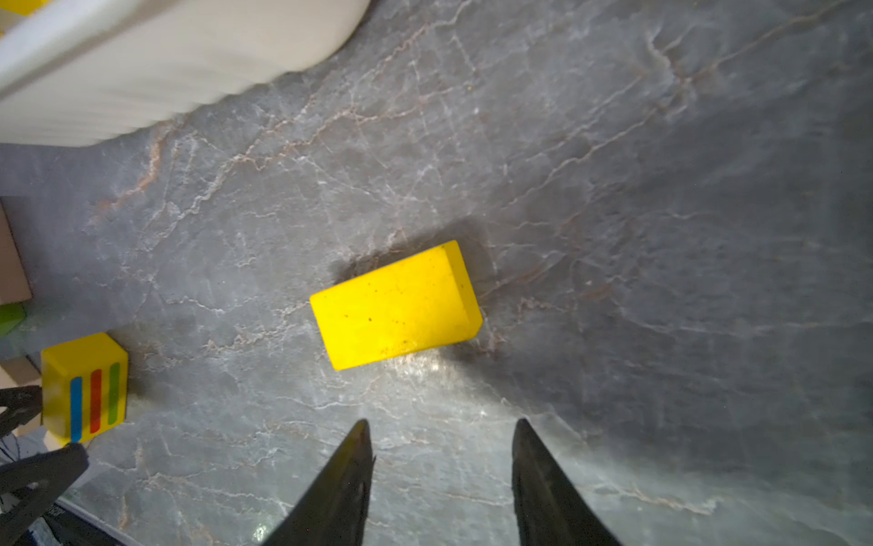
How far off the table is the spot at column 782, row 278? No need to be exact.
0.00 meters

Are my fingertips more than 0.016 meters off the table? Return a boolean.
True

